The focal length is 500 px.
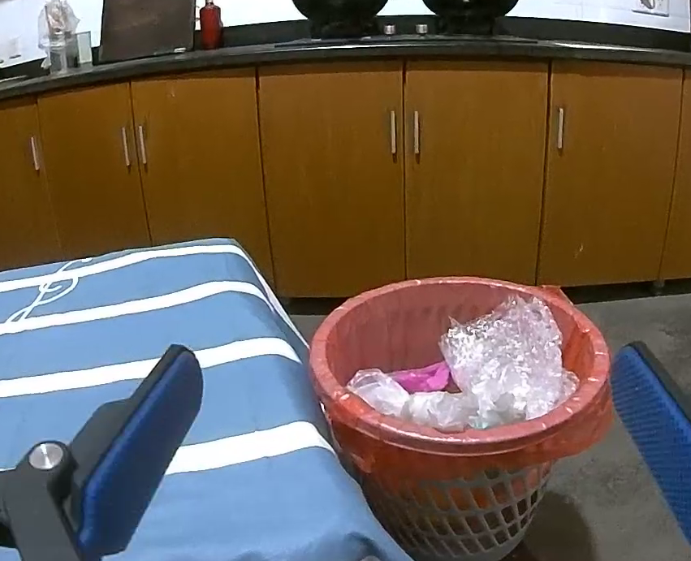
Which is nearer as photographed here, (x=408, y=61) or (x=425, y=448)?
(x=425, y=448)

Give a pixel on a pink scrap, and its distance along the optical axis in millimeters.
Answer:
[421,377], 524 millimeters

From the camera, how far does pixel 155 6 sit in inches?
62.83

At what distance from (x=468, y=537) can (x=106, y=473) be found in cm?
45.7

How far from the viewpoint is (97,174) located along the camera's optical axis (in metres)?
1.358

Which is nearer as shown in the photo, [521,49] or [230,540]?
[230,540]

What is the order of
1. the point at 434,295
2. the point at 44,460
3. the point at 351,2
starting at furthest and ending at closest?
the point at 351,2, the point at 434,295, the point at 44,460

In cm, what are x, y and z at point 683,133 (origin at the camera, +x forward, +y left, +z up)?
(113.0, -95.0, 39.4)

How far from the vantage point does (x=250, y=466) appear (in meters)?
0.336

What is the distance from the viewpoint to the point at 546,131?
1.183m

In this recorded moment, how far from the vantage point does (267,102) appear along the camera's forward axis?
122.6 cm

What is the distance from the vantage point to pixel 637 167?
119.4cm

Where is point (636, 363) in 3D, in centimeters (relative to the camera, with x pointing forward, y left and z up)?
(10.3, -6.8, -2.2)

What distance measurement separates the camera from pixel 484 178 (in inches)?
49.55

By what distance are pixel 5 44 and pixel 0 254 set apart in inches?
41.23

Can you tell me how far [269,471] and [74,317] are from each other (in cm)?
34.8

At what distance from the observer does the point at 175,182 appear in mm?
1345

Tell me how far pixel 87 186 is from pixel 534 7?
1641 millimetres

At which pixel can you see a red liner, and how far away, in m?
(582, 333), 0.457 m
